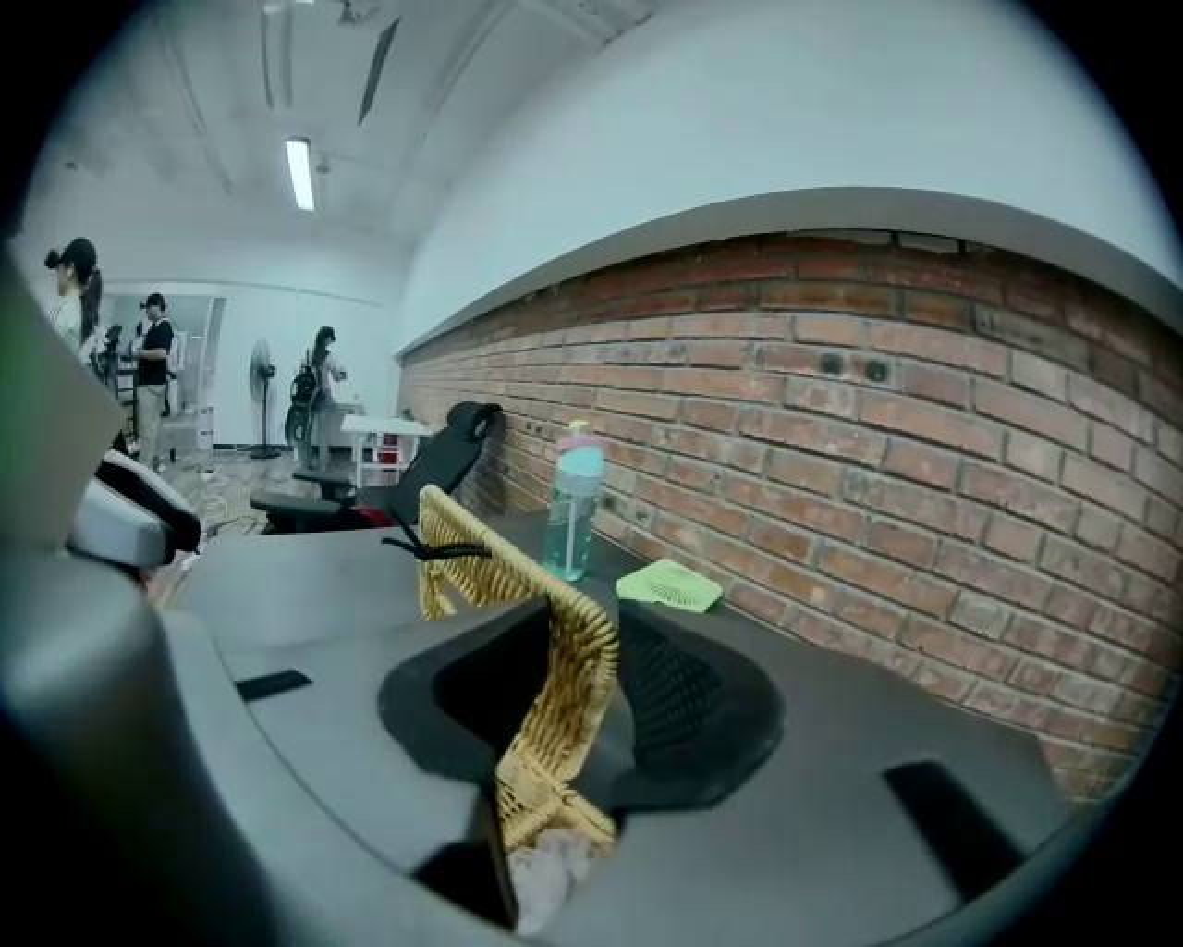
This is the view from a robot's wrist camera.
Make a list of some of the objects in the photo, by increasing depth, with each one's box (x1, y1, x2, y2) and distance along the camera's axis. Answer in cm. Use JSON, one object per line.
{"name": "teal water bottle", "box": [543, 420, 604, 581], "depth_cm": 43.5}
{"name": "green plastic tray", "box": [616, 559, 723, 612], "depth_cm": 46.2}
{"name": "white desk", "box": [342, 414, 431, 488], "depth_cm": 151.2}

